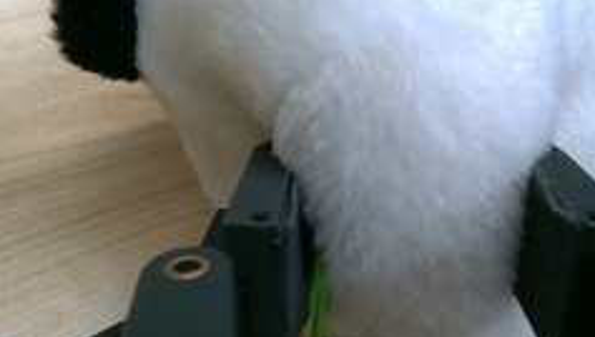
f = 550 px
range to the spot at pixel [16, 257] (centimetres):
14.1
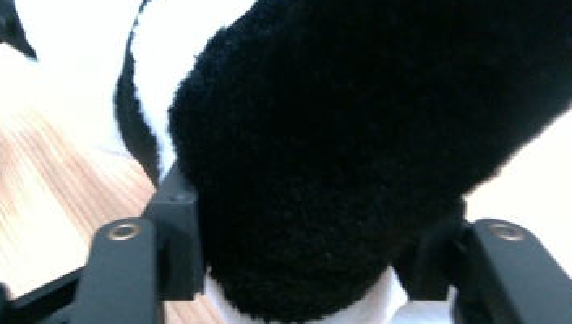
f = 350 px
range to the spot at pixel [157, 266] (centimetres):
6.1
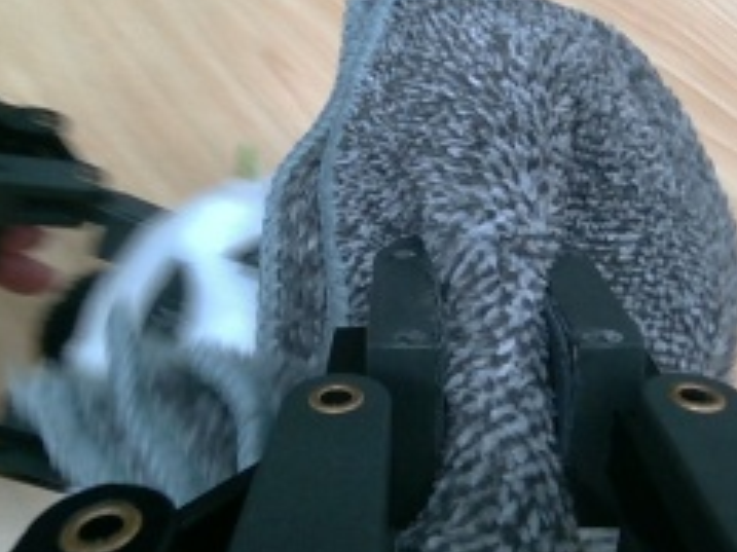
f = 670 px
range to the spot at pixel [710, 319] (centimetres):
11.1
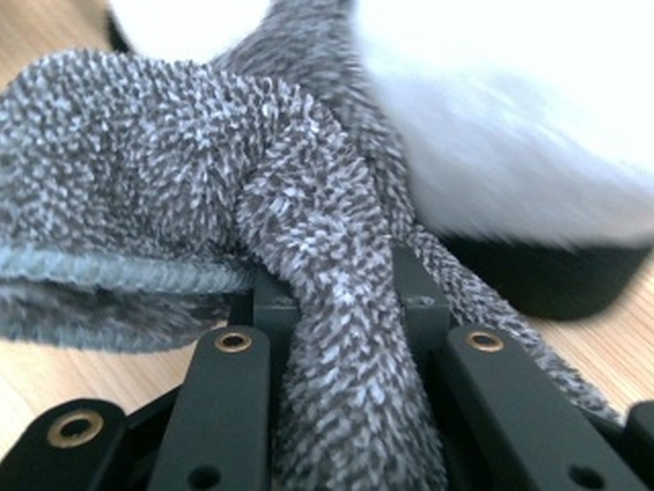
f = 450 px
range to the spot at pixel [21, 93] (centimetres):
7.8
